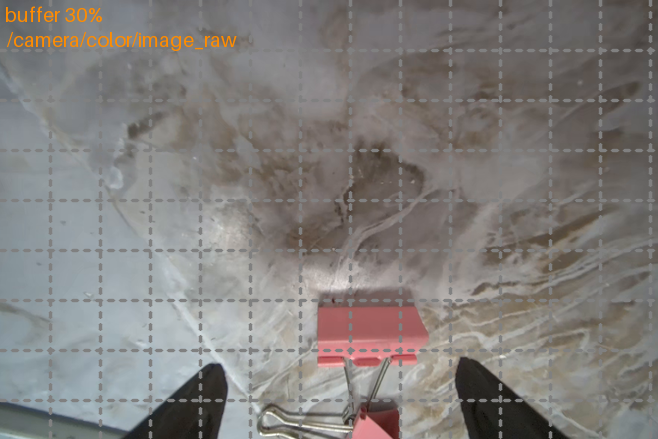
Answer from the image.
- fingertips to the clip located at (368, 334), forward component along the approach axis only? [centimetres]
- 2 centimetres
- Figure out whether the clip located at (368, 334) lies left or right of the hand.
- Right
